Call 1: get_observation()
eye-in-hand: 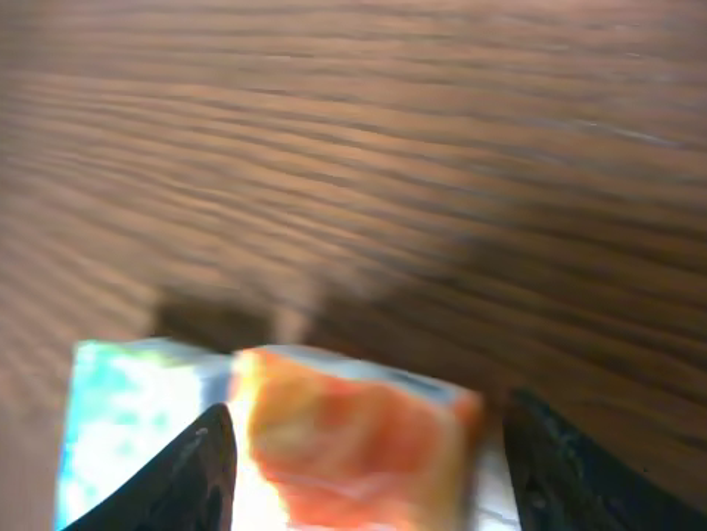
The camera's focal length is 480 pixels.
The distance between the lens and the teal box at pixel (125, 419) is 12.5 cm.
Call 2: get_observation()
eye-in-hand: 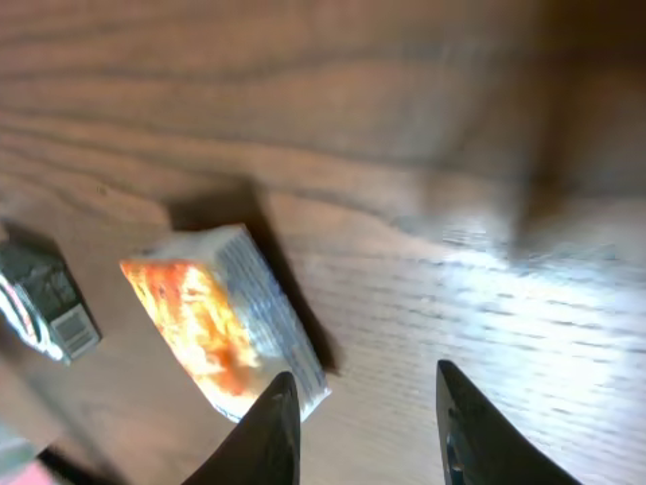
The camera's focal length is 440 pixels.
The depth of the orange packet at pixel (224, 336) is 14.8 cm.
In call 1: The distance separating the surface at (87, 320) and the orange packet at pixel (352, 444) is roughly 13.6 cm.
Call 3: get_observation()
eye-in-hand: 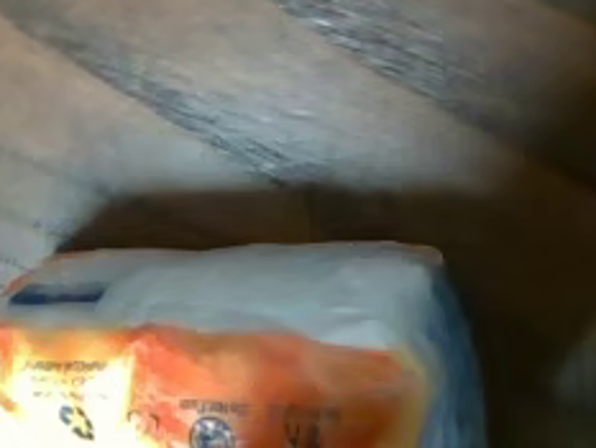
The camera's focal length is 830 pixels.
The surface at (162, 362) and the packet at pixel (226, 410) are 0.8 cm apart.
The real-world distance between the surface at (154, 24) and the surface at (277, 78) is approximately 1.6 cm.
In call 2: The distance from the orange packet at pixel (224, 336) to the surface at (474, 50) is 11.3 cm.
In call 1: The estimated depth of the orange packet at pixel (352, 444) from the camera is 9.2 cm.
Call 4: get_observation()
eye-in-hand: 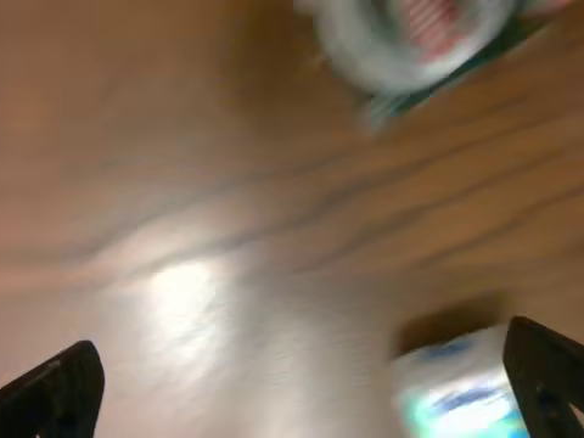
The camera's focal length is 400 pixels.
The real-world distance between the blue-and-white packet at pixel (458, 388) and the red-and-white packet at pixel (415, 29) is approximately 11.9 cm.
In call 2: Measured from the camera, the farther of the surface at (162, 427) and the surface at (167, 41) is the surface at (162, 427).
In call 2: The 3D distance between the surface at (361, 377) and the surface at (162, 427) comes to 21.5 cm.
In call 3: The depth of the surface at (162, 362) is 8.3 cm.
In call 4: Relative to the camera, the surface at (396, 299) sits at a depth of 19.2 cm.
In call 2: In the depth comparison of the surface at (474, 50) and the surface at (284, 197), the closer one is the surface at (474, 50).
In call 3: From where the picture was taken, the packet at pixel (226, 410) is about 8.0 cm away.
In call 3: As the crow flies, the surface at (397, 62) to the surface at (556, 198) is 2.2 cm.
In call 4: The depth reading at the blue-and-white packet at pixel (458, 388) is 12.9 cm.
